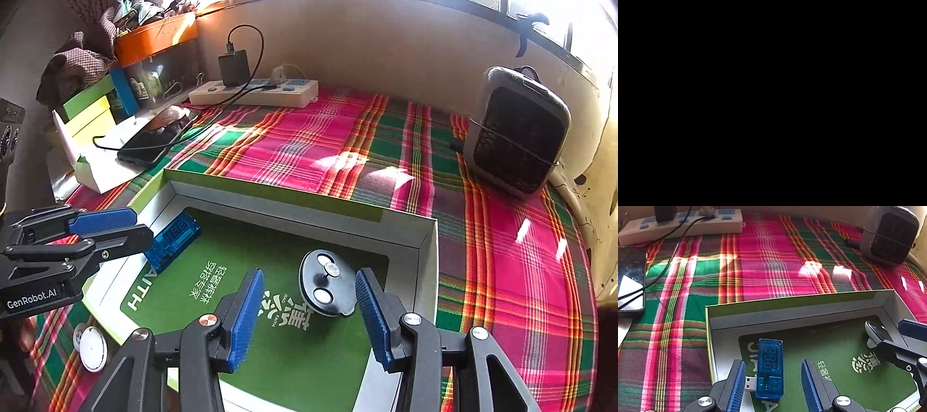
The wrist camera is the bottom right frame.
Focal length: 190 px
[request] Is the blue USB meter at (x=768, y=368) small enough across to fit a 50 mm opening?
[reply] Yes.
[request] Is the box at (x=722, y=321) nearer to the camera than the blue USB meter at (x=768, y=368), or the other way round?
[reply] The closer one is the blue USB meter.
